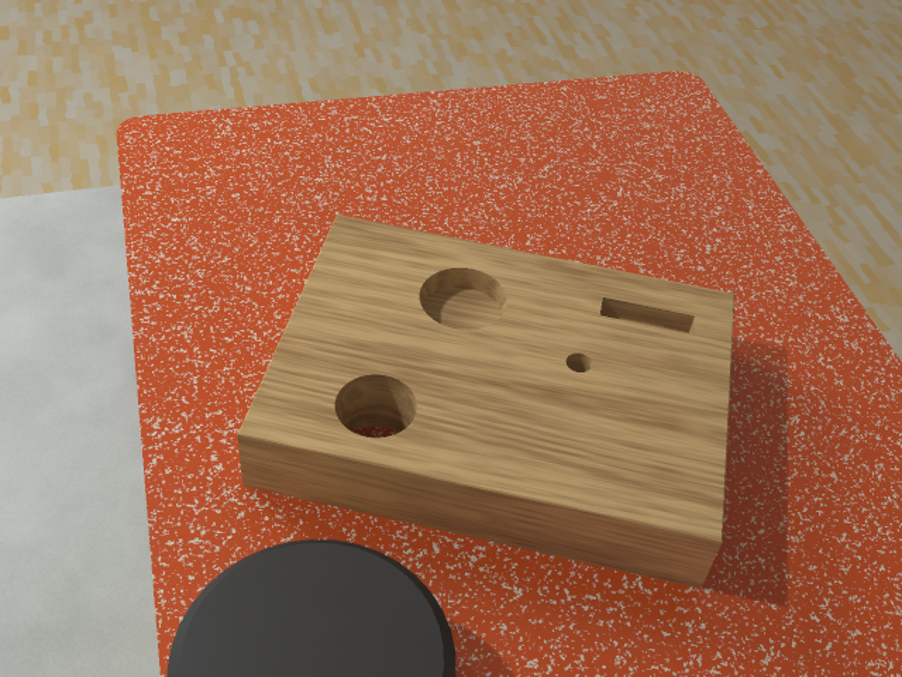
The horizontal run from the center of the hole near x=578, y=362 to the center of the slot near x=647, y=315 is 4 centimetres.
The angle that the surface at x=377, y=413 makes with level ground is 90°.
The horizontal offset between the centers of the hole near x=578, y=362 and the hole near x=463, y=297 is 5 centimetres.
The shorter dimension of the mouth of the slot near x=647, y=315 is 1 centimetre.
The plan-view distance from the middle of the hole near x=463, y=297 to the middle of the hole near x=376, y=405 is 7 centimetres.
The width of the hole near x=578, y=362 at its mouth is 1 centimetre.
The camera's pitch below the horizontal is 46°.
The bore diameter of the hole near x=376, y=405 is 3 centimetres.
